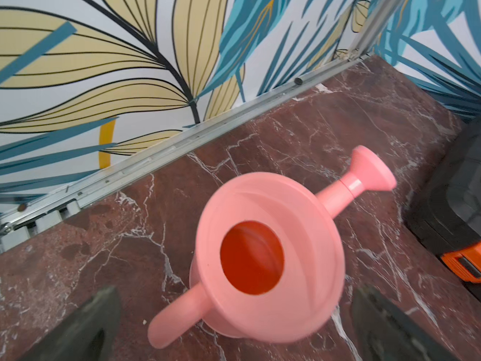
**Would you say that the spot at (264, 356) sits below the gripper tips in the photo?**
yes

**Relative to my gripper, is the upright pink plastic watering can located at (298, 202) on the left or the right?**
right

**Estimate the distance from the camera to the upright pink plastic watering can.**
0.168 metres

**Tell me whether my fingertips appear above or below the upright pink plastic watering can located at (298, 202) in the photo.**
below

